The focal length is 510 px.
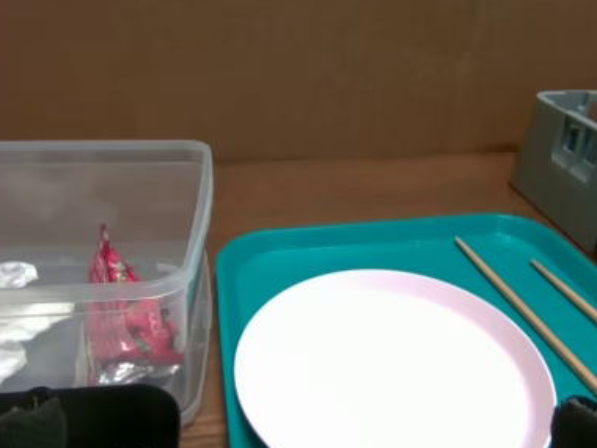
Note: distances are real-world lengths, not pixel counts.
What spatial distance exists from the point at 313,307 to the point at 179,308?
13.7 cm

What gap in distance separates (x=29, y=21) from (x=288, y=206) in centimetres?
31.3

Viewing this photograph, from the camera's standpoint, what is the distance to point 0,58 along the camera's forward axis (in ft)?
1.713

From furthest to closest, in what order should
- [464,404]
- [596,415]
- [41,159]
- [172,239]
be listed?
[172,239]
[41,159]
[464,404]
[596,415]

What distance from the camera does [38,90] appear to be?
542 mm

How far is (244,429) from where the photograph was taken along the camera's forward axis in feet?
0.912

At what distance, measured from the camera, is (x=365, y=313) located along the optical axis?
357 mm

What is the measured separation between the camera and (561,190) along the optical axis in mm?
484

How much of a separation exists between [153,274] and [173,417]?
0.547 feet

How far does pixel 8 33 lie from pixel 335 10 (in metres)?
0.329

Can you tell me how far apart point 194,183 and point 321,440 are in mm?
203

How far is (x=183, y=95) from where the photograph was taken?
56.5cm

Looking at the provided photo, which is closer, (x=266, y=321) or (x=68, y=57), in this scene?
(x=266, y=321)

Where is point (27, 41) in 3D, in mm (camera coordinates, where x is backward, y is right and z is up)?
(-518, -271, 182)

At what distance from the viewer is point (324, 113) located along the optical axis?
59.6cm

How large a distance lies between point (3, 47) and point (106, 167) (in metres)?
0.251

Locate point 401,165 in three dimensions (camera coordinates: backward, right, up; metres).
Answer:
(-0.611, 0.123, 0.069)

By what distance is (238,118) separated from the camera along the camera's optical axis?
23.05 inches

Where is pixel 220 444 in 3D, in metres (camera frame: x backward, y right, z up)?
(-0.276, -0.042, -0.120)

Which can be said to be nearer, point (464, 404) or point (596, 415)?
point (596, 415)

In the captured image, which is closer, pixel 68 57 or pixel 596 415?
pixel 596 415

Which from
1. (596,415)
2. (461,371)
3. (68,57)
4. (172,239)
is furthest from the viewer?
(68,57)

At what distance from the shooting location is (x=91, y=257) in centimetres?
40.6
